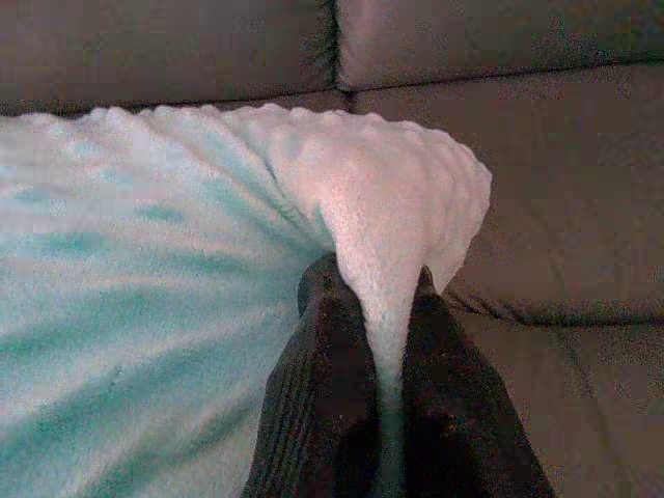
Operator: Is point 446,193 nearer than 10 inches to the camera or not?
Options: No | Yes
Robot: Yes
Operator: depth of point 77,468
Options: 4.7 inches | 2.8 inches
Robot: 2.8 inches
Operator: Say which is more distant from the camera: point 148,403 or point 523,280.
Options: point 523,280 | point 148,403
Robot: point 523,280
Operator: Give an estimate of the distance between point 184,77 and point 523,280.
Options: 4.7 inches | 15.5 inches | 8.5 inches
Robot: 15.5 inches
